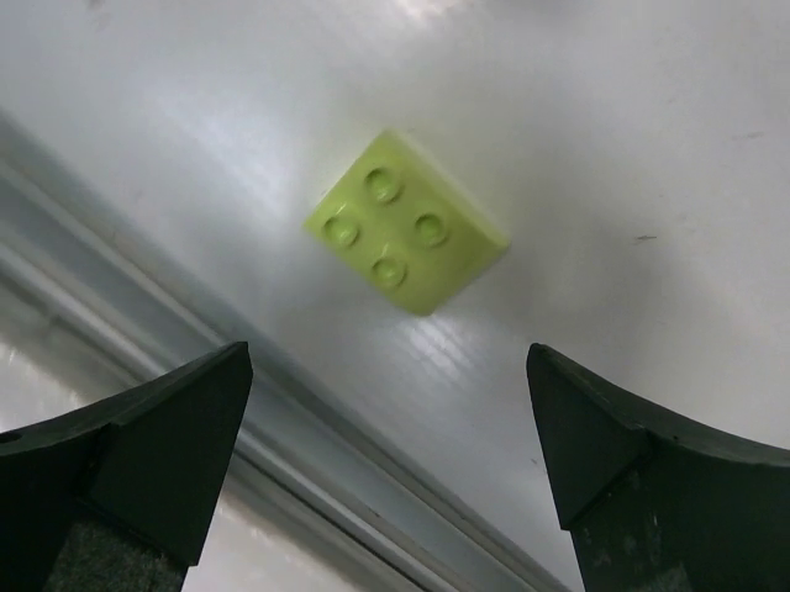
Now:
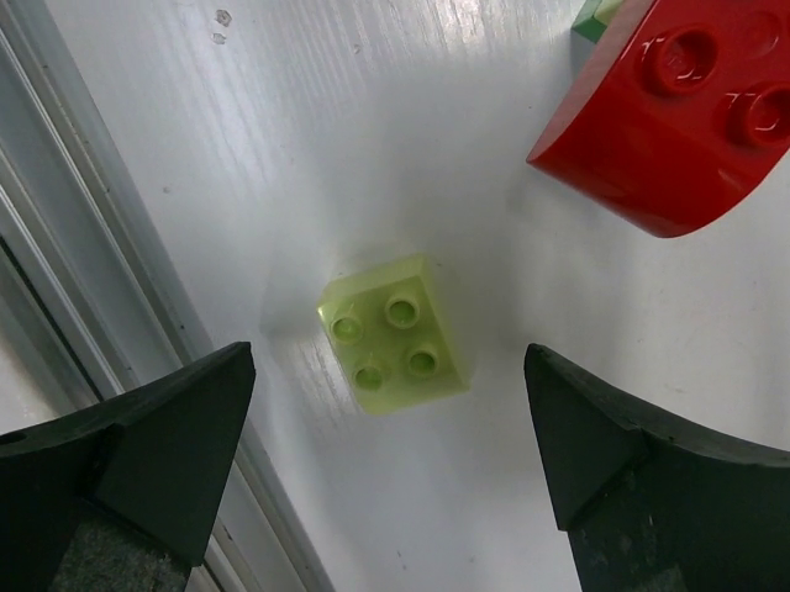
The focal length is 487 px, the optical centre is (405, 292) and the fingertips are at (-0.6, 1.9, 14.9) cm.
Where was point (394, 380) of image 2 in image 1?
[416, 263]
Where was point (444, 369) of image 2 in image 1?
[458, 226]
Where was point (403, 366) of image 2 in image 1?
[415, 243]
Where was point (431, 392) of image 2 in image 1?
[467, 270]
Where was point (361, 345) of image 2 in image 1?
[362, 241]
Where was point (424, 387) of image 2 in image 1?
[452, 262]
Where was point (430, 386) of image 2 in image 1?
[458, 259]
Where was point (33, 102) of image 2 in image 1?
out of view
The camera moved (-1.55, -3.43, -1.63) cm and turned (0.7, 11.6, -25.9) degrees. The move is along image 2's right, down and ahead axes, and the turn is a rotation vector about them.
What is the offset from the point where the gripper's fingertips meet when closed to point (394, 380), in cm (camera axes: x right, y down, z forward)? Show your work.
In image 1: (416, 263)
Lens distortion: small
With the camera's turn undone = (416, 263) rotated by (-0.7, -11.6, 25.9) degrees = (330, 254)
Parallax in y = 254 - 380 = -126 px
Pixels from centre = 254 - 292 = -38 px
Depth = (focal length × move down - pixels from centre × move ahead) / parallax = (487 × (-3.43) - (-38) × (-1.63)) / (-126) = (-1670.41 - 61.94) / (-126) = -1732.35 / (-126) = 13.7 cm
Right of the camera = (x - centre x) × depth / focal length = (394 - 405) × 13.7 / 487 = -0.3 cm
Down from the camera = (y - centre y) × depth / focal length = (380 - 292) × 13.7 / 487 = 2.5 cm
From the fingertips = (right, down, depth) - fingertips = (-0.3, 2.5, 13.7) - (-0.6, 1.9, 14.9) = (0.3, 0.6, -1.2) cm
Between the fingers? yes
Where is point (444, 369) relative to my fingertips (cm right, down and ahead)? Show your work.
In image 1: (458, 226)
Lens distortion: small
With the camera's turn undone = (458, 226) rotated by (-0.7, -11.6, 25.9) degrees = (384, 240)
Parallax in y = 240 - 369 = -129 px
Pixels from centre = 240 - 292 = -52 px
Depth = (focal length × move down - pixels from centre × move ahead) / parallax = (487 × (-3.43) - (-52) × (-1.63)) / (-129) = (-1670.41 - 84.76) / (-129) = -1755.17 / (-129) = 13.6 cm
Right of the camera = (x - centre x) × depth / focal length = (444 - 405) × 13.6 / 487 = 1.1 cm
Down from the camera = (y - centre y) × depth / focal length = (369 - 292) × 13.6 / 487 = 2.2 cm
From the fingertips = (right, down, depth) - fingertips = (1.1, 2.2, 13.6) - (-0.6, 1.9, 14.9) = (1.7, 0.3, -1.3) cm
Between the fingers? yes
